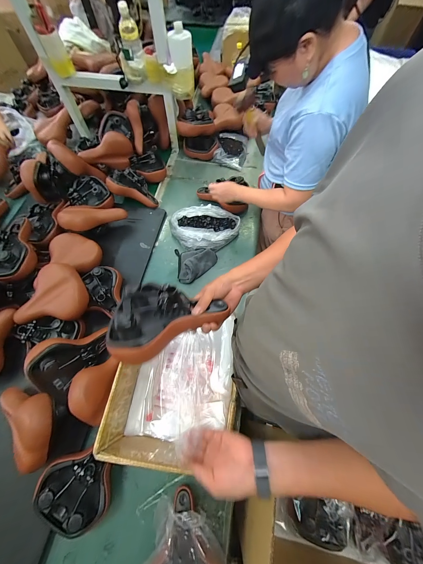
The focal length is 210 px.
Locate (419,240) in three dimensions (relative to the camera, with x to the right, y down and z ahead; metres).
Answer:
(0.146, -0.029, 0.149)

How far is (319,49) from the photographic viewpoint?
51.2cm

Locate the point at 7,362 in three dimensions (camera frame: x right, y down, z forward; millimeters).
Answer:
(-690, 271, 718)

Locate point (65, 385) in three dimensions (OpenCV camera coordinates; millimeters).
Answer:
(-428, 303, 620)

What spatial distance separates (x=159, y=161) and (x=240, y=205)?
475 mm

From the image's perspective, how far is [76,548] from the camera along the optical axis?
22.29 inches

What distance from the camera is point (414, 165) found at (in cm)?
16.5

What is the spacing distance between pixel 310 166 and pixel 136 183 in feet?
2.477

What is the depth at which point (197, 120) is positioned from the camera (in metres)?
1.007

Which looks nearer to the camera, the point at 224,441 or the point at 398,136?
the point at 398,136

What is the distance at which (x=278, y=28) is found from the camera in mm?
460

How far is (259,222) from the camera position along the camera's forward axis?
0.994 metres

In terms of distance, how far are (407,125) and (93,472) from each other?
0.862 meters

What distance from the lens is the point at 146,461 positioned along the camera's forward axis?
1.522 ft

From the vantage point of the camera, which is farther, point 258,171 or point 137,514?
point 258,171

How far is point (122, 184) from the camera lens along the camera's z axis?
3.183ft

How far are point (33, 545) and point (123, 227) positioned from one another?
105.0cm

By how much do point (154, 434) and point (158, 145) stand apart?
144.9cm

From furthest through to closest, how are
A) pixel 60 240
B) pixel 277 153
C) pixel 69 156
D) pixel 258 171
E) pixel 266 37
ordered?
pixel 258 171
pixel 69 156
pixel 60 240
pixel 277 153
pixel 266 37

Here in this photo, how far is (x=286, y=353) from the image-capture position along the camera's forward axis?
10.81 inches

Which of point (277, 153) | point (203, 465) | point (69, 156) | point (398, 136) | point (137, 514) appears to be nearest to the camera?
point (398, 136)

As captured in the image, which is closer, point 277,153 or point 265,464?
point 265,464

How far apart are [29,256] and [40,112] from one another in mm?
1346
